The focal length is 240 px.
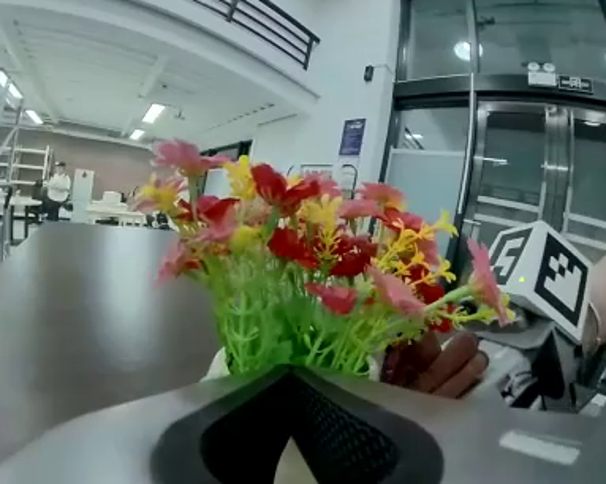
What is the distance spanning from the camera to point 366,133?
258.3 centimetres

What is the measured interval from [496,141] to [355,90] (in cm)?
169.7

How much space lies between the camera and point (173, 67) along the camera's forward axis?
8.287 feet

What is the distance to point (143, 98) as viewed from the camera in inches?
123.13

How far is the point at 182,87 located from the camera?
10.230 feet

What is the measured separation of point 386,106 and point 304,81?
1127 millimetres

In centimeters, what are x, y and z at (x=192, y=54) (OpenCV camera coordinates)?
(-109.7, -192.4, 194.0)

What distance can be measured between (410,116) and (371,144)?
0.692m

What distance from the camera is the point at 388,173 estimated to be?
274.8cm

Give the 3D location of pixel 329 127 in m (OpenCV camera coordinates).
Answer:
(0.353, -1.479, 2.922)

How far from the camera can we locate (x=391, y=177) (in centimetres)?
272.3

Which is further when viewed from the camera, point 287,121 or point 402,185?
point 287,121

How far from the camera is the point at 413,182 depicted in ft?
8.345

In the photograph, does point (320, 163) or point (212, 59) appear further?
point (320, 163)

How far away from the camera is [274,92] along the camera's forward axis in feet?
8.775

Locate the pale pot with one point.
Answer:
(295, 483)

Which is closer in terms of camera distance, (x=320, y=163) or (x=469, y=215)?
(x=469, y=215)

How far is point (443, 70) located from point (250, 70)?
7.415 feet
